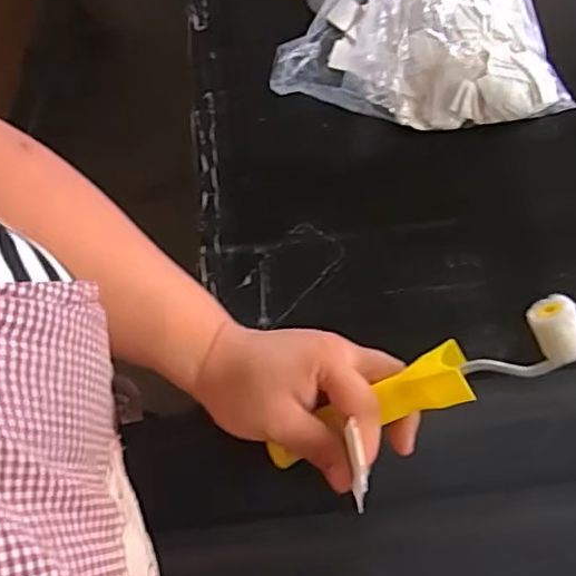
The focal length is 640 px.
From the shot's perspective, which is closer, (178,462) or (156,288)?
(156,288)

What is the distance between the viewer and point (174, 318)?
388 mm

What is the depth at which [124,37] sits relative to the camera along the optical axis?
1718 mm

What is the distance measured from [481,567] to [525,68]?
14.21 inches

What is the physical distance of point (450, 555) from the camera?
1.322 ft

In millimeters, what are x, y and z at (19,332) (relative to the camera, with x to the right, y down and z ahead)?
(-99, 16, 243)

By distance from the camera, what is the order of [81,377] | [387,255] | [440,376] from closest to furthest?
[81,377], [440,376], [387,255]

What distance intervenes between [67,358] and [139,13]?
173.8cm

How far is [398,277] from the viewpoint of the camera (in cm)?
47.5

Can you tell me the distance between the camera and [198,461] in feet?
1.43

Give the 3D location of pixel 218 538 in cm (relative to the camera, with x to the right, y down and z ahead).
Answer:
(-4.4, 15.9, 42.6)

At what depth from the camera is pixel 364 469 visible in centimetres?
35.7

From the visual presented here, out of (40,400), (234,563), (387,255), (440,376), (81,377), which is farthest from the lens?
(387,255)

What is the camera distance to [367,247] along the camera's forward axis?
0.48 meters

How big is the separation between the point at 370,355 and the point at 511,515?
0.433 ft

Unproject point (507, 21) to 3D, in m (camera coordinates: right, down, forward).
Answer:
(0.178, -0.216, 0.496)

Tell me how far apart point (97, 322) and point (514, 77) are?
0.37m

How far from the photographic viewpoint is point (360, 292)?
1.553 feet

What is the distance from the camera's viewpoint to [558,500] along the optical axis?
0.41 metres

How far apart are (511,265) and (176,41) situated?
156.4 centimetres

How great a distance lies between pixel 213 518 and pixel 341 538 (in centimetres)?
8.3

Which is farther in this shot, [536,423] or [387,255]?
[387,255]
